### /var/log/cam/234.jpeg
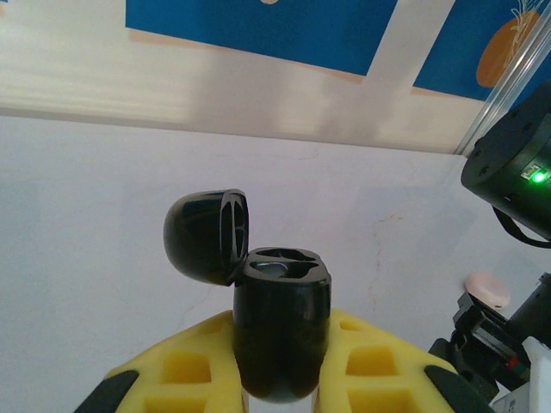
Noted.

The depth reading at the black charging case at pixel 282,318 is 0.064 m.
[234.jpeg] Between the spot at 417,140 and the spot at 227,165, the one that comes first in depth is the spot at 227,165.
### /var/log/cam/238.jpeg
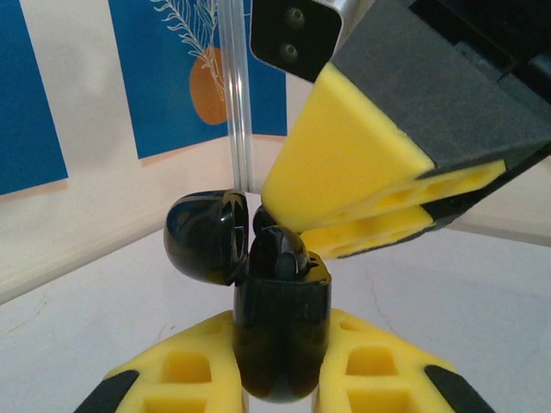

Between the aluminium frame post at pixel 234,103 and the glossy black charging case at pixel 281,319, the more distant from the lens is the aluminium frame post.
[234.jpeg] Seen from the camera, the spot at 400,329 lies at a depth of 0.328 m.
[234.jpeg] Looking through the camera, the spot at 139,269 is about 0.299 m away.
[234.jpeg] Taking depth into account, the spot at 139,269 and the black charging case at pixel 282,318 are 0.268 m apart.
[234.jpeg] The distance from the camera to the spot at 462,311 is 0.211 m.
